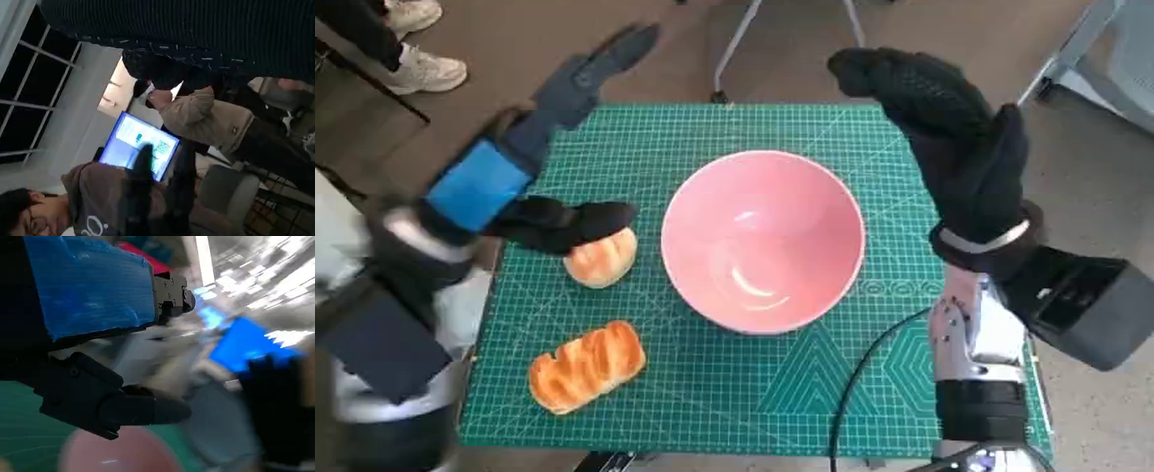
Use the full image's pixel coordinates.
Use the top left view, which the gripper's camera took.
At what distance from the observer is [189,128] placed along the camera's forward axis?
4.480 ft

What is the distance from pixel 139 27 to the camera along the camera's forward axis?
7.2cm

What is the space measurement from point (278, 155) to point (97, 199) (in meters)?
0.959

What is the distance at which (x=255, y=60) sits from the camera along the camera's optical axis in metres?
0.063

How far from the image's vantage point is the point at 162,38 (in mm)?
71

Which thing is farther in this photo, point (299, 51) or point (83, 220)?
point (83, 220)

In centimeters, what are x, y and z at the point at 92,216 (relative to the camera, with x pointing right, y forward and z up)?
(-19.3, 80.7, -29.1)

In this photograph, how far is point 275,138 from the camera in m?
1.359

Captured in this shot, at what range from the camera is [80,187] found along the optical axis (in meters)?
0.834

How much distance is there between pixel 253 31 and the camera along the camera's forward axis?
2.34 inches

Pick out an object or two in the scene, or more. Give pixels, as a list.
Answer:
- lit screen (140, 143)

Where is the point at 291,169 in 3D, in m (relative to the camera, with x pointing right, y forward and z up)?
(0.678, 1.344, -0.263)

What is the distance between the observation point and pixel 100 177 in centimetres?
81.9

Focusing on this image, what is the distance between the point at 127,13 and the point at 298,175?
58.66 inches

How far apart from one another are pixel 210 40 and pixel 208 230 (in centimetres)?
76.2

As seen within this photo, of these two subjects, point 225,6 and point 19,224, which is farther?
point 19,224

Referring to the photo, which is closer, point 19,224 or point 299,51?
point 299,51

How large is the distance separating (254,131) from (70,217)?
0.935 m
